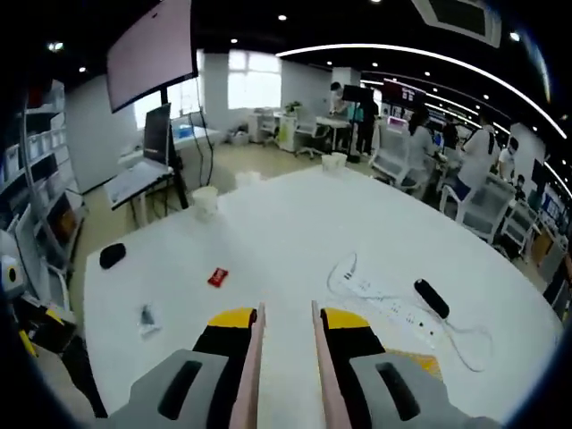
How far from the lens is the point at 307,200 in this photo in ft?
2.09

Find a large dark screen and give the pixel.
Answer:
(149, 49)

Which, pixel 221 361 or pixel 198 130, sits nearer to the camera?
pixel 221 361

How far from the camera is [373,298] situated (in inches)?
13.06

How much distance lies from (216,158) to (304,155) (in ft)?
5.95

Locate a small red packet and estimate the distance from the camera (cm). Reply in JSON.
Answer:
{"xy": [217, 276], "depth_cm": 35.1}

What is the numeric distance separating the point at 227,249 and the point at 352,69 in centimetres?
652.8

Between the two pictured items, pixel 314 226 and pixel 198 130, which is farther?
pixel 198 130

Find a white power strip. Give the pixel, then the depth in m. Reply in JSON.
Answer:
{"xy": [393, 308], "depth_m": 0.308}

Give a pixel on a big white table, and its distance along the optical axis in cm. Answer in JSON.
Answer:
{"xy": [295, 222], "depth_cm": 53.0}

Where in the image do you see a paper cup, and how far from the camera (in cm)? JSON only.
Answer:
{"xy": [206, 203], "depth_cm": 47.4}

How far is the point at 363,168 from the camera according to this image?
3.30 m

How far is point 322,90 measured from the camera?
531.0 cm

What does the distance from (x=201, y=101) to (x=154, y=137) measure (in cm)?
425.2

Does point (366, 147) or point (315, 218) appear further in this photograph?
point (366, 147)

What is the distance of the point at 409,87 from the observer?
5.286 ft

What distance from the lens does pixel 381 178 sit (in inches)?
71.65

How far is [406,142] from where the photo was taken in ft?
4.58

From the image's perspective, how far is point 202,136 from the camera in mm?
1752

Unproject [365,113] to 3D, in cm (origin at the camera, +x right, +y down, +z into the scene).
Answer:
(151.0, -211.9, 306.6)

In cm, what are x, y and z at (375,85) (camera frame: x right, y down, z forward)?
(282.6, -442.1, 452.3)

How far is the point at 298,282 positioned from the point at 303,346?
0.13 m
